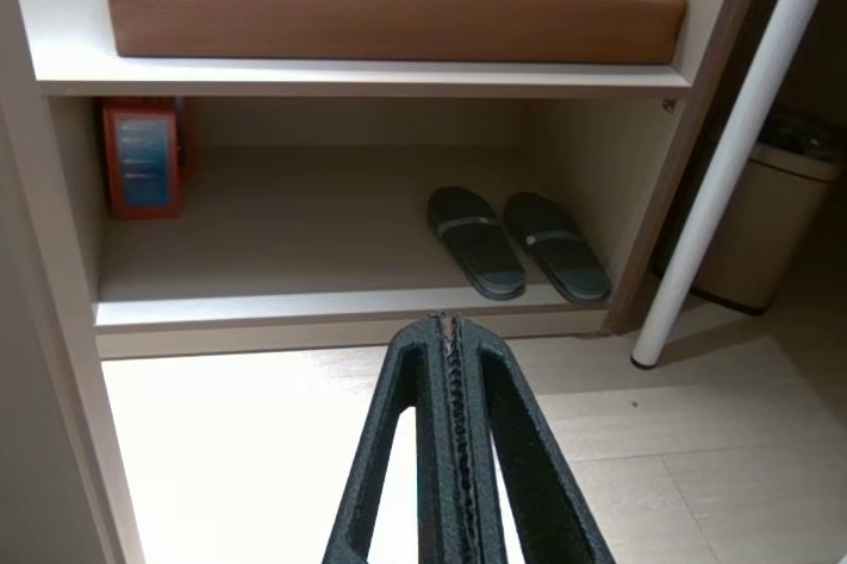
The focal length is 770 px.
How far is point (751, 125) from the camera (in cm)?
94.3
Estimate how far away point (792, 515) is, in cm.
103.2
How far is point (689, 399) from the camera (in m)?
1.17
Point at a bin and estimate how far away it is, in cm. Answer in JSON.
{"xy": [799, 155], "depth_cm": 115.9}
